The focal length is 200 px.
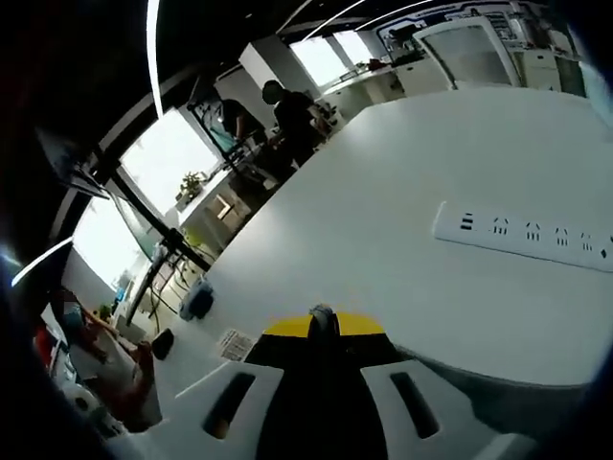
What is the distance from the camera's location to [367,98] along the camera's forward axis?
8.128ft

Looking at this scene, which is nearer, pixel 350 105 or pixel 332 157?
pixel 332 157

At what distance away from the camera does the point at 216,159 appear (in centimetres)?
361.7

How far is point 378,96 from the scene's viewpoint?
254.9 cm

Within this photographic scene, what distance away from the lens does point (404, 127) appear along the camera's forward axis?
42.6cm

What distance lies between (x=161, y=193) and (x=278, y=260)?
405.9cm

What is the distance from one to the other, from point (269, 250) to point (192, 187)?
2619 millimetres

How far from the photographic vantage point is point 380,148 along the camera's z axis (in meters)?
0.42

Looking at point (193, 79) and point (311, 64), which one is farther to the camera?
point (311, 64)

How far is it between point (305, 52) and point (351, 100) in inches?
112.44

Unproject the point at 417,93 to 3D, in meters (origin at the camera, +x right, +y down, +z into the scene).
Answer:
(1.136, -1.495, 1.768)

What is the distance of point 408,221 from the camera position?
0.23 m

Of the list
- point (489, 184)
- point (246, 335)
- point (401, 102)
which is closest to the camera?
point (489, 184)

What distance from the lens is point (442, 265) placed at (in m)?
0.17

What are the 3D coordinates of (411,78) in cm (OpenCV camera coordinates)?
(103.4, -161.5, 163.9)

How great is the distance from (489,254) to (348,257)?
0.17 m

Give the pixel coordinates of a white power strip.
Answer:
[522,235]

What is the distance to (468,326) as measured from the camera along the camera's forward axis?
0.12 metres
